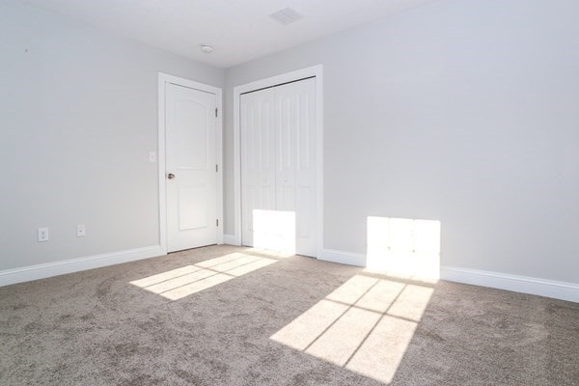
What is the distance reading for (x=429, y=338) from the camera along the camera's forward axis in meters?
1.79

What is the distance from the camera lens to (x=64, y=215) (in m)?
3.11

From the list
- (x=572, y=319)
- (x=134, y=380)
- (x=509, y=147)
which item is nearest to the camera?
(x=134, y=380)

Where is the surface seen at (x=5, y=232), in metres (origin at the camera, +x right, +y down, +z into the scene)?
(-2.47, 0.34, 2.76)

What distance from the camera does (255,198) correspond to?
432 cm

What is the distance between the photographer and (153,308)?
7.38 feet

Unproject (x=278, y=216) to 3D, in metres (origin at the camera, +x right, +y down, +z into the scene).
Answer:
(-0.14, 0.30, 4.06)

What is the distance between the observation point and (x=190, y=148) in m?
4.21

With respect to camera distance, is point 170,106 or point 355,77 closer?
point 355,77

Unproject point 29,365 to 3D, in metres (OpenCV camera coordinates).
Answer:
(-1.27, 0.84, 1.55)

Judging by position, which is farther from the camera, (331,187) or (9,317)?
(331,187)

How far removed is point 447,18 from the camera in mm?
2795

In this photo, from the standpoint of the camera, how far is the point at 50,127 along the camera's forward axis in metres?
3.01

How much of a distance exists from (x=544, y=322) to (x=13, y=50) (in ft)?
15.1

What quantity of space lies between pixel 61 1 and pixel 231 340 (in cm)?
323

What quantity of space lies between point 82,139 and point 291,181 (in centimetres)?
227

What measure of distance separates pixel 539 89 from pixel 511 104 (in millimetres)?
196

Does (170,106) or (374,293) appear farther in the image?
(170,106)

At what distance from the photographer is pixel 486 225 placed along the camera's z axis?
8.72 ft

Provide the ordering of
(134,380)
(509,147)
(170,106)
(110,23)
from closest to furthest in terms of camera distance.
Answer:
(134,380) → (509,147) → (110,23) → (170,106)

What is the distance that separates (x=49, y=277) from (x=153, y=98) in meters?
2.17

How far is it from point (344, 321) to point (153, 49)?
3654mm
